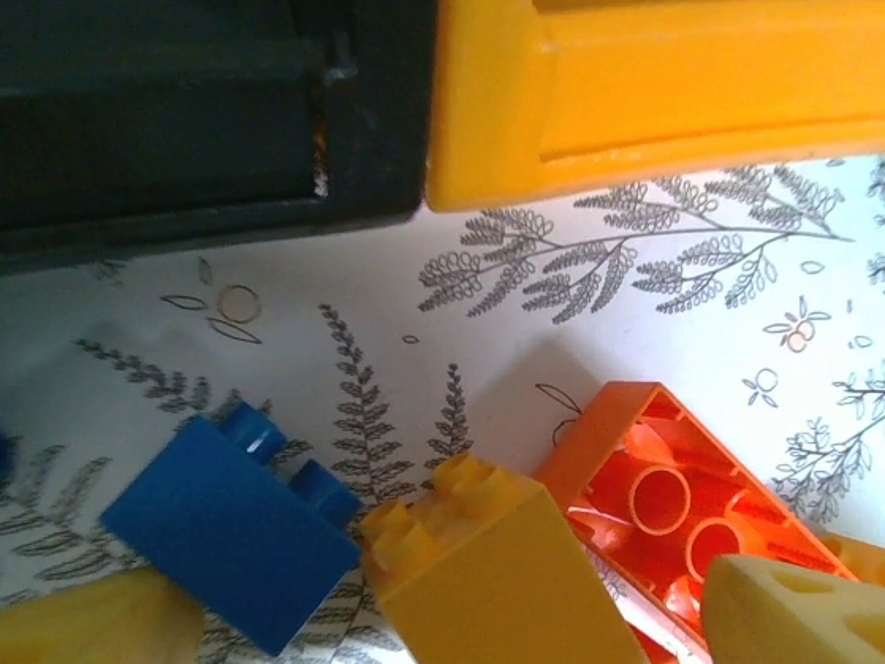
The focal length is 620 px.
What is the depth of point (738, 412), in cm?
14.3
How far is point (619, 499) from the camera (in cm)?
11.4
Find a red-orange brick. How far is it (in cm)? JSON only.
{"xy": [687, 518], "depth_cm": 11.9}
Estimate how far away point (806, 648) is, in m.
0.068
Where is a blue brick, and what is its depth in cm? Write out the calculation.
Position in the image: (228, 526)
Edges: (161, 452), (329, 594)
Apparent size = √((329 - 161)² + (594 - 452)²) = 220 px
Physical size ≈ 3.1 cm
Distance = focal length · physical size / apparent size = 620 · 3.1 / 220 = 8.7 cm
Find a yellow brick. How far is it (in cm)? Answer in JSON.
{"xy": [497, 606], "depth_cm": 9.5}
